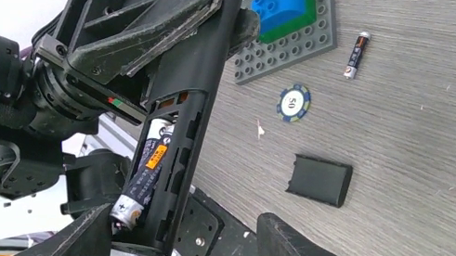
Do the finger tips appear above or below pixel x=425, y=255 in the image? The finger tips appear above pixel x=425, y=255 in the image.
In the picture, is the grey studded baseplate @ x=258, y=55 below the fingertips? No.
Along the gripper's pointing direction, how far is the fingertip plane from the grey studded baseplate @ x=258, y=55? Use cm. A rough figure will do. The grey studded baseplate @ x=258, y=55 is 31 cm ahead.
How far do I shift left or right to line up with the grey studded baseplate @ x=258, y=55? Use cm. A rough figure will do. About 8 cm to the right.
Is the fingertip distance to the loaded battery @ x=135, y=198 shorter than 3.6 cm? yes
